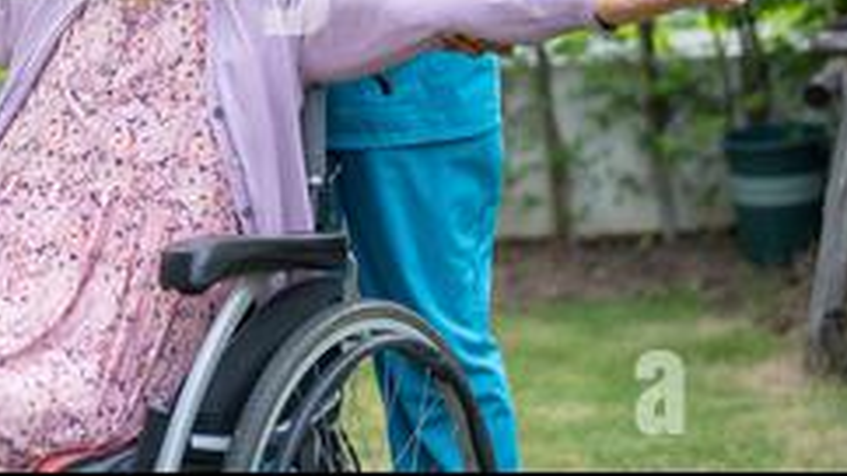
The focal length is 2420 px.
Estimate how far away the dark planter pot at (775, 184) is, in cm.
563.7
